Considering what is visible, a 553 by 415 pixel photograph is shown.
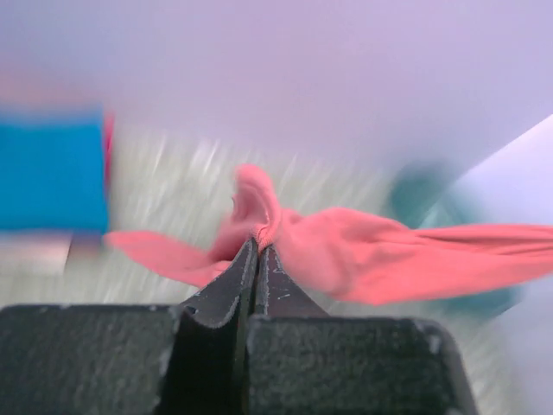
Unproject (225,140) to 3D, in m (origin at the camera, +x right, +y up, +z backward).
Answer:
(-0.101, 0.142, -0.696)

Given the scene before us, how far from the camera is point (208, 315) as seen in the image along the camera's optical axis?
7.3 cm

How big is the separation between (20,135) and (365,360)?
57.9 cm

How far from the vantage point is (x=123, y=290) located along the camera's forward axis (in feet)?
1.654

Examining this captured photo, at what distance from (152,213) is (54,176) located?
16.5cm

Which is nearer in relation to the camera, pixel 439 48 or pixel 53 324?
pixel 53 324

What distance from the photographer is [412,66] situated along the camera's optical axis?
59.2 centimetres

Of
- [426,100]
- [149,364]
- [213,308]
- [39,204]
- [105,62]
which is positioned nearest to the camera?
[149,364]

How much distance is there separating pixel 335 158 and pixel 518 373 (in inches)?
25.34

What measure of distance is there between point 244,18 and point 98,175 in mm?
306

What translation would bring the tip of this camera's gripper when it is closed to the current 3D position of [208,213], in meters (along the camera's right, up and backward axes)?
(-0.117, 0.010, -0.477)

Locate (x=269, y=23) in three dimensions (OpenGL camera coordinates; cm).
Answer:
(-0.9, 27.3, -49.2)

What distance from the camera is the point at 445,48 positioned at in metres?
0.569

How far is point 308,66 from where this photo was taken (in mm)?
565

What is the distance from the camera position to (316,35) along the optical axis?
51.7cm

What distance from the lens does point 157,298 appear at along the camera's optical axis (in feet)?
1.700

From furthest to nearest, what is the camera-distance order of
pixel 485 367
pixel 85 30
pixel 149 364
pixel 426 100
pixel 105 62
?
pixel 485 367 → pixel 426 100 → pixel 105 62 → pixel 85 30 → pixel 149 364

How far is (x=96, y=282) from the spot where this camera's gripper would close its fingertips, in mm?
441

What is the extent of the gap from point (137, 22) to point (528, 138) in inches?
33.84

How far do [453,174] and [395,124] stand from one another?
0.286m

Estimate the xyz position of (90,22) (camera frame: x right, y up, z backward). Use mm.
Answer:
(-253, 256, -457)

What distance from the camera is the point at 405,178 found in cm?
88.9

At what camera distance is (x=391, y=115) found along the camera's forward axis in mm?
696

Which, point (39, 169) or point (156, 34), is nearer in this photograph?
point (39, 169)

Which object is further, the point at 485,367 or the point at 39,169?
the point at 485,367

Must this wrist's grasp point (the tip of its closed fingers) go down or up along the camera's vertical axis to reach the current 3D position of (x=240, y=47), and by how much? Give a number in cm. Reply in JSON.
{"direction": "up", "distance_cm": 26.7}

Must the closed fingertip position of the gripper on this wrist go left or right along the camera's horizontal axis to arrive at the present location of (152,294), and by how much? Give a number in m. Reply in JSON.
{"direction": "left", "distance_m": 0.183}
